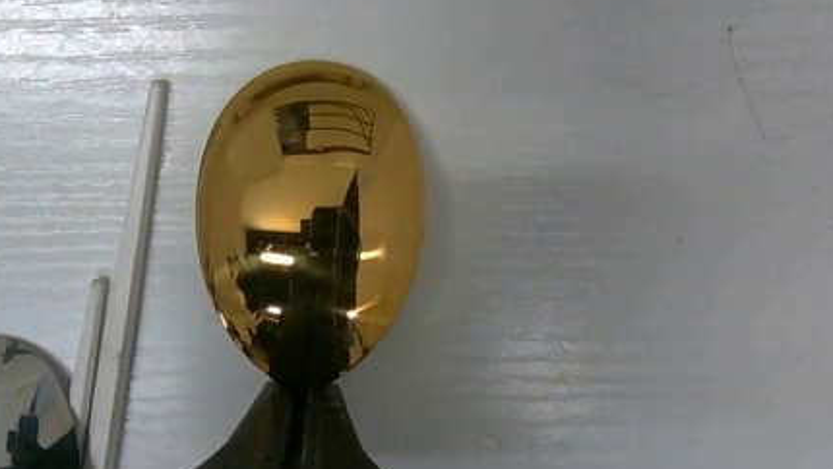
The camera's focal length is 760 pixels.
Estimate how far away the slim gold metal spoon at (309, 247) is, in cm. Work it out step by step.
Physical size ~ 5.7 cm
Edges: (309, 62), (309, 392)
Size in pixels = 392 - 62 = 330 px
Distance from the camera = focal length * physical size / size in pixels = 760 * 5.7 / 330 = 13.1 cm
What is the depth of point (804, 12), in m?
0.132
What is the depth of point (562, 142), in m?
0.139
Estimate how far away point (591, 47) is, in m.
0.133
